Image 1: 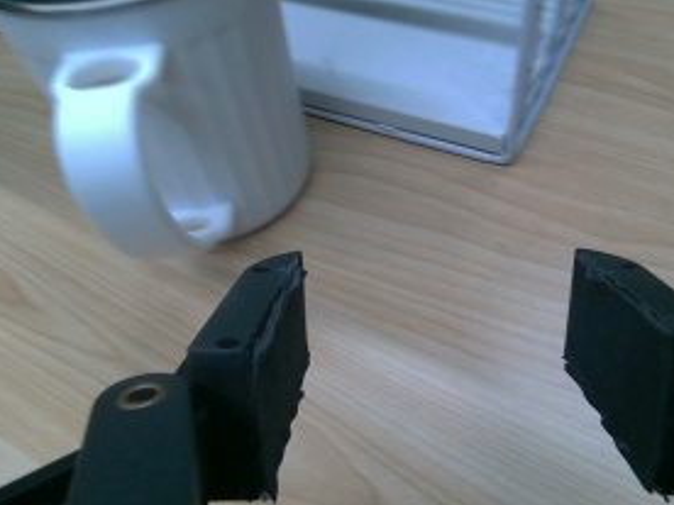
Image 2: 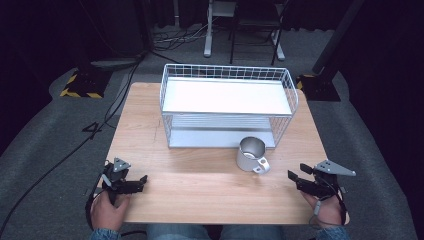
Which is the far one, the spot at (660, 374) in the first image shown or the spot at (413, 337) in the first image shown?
the spot at (413, 337) in the first image shown

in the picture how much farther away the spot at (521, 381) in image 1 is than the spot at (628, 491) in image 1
25 mm

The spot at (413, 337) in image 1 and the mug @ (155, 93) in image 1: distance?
110 mm

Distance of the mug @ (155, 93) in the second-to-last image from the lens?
145 mm

